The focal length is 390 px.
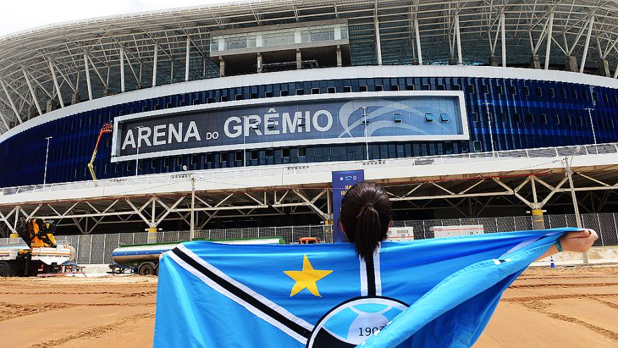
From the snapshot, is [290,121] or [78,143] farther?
[78,143]

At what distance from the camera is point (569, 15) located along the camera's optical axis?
2008 inches

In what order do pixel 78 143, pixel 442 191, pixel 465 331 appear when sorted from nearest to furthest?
1. pixel 465 331
2. pixel 442 191
3. pixel 78 143

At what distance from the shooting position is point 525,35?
59.2m

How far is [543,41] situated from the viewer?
198 ft

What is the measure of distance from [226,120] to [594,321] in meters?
46.3

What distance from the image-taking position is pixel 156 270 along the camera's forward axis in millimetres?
25062

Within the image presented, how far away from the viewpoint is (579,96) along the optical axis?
52.0m

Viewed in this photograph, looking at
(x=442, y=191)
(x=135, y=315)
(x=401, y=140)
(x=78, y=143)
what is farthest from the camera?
(x=78, y=143)

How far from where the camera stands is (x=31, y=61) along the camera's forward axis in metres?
60.2

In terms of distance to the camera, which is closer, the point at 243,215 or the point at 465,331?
the point at 465,331

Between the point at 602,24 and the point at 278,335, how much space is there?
6860cm

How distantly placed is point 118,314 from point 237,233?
2180cm

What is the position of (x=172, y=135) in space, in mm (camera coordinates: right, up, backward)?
(-17534, 5016, -50750)

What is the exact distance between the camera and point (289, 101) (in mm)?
48219

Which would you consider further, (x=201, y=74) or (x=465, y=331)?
(x=201, y=74)

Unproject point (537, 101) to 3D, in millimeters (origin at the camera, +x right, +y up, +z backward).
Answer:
(29307, 9257, -50500)

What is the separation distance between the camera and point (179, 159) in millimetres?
49938

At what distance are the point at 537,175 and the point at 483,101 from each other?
852 inches

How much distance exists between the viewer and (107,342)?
253 inches

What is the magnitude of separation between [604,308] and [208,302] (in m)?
8.75

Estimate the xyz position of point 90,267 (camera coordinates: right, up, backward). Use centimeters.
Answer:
(-1735, -744, -3136)

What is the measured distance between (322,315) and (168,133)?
52190 millimetres
